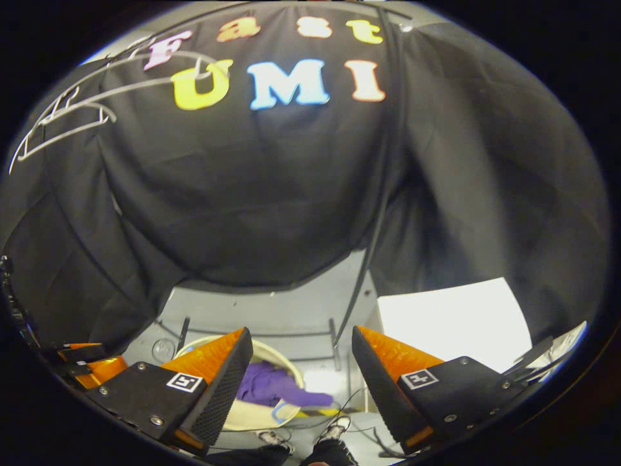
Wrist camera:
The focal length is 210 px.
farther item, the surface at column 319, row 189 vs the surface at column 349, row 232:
the surface at column 349, row 232
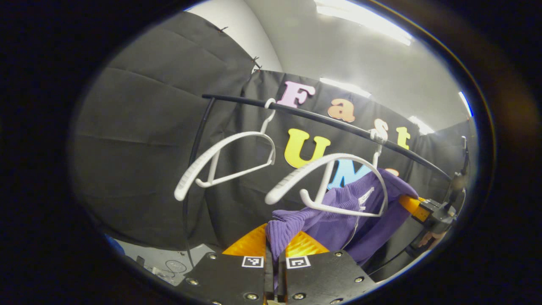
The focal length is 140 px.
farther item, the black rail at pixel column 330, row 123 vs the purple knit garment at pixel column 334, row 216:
the black rail
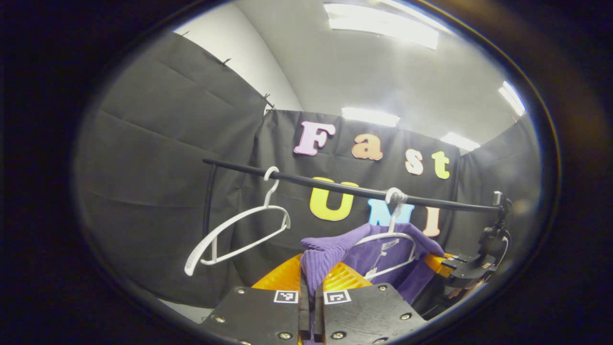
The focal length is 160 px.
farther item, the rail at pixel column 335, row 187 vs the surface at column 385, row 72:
the surface at column 385, row 72
